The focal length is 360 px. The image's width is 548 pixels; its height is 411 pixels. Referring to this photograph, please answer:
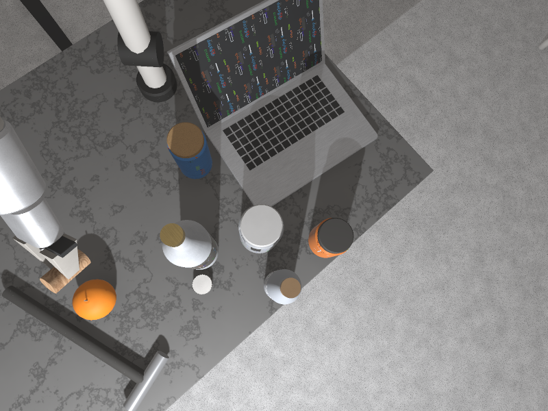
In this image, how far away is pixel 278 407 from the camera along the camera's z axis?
53.69 inches

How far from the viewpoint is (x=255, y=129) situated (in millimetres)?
818

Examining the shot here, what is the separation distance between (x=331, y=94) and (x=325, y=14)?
42.98 inches

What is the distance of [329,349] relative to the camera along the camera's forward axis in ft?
4.66

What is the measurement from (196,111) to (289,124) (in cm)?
21.0

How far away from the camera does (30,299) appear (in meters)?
0.71

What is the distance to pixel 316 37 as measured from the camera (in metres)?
0.79

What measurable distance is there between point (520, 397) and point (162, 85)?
172.1 cm

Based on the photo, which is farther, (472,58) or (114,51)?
(472,58)

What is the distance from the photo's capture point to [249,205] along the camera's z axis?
79.4 centimetres

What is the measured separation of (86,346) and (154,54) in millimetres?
568

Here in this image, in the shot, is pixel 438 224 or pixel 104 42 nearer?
pixel 104 42

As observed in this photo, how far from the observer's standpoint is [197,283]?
0.74 metres

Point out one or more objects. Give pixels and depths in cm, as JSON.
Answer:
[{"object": "jar", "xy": [260, 228], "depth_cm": 65.4}, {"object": "bottle", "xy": [285, 287], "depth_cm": 53.9}, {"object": "hammer", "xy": [93, 346], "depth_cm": 69.2}]

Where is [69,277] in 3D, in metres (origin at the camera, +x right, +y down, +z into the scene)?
(-0.237, 0.083, 0.419)

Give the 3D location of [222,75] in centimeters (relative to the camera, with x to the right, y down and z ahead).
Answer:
(-10.4, -26.1, 72.8)

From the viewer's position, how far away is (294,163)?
0.81 m
